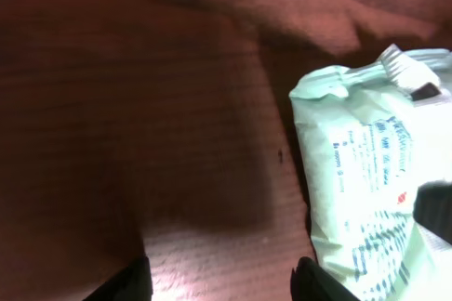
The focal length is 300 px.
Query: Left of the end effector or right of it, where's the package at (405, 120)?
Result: right
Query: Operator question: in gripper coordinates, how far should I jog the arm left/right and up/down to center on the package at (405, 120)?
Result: 5.4 cm right; 4.6 cm up
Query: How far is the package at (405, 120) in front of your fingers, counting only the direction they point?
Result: 1.3 cm
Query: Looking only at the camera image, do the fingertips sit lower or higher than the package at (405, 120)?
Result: lower
